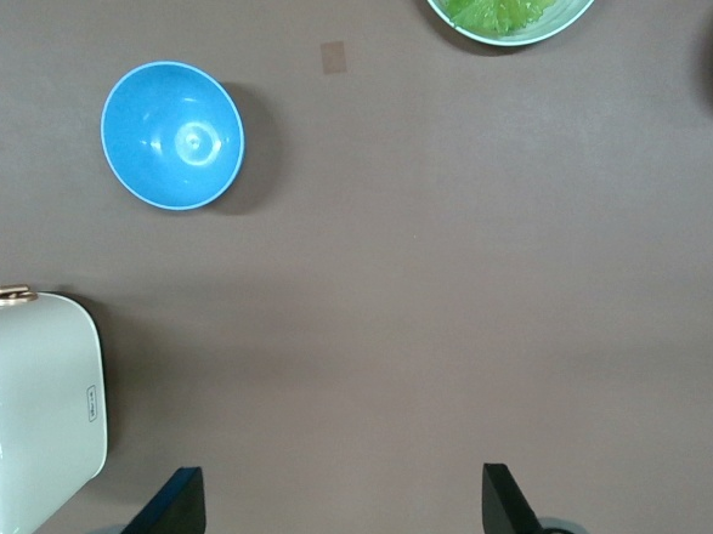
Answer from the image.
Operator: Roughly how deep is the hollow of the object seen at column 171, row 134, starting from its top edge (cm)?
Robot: 4.5cm
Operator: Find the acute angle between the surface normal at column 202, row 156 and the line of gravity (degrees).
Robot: 8°
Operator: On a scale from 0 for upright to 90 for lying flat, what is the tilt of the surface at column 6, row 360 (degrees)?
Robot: 0°
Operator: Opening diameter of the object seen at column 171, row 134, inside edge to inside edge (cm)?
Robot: 12.3cm
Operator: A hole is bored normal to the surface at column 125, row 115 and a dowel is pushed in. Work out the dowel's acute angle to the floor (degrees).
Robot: 32°
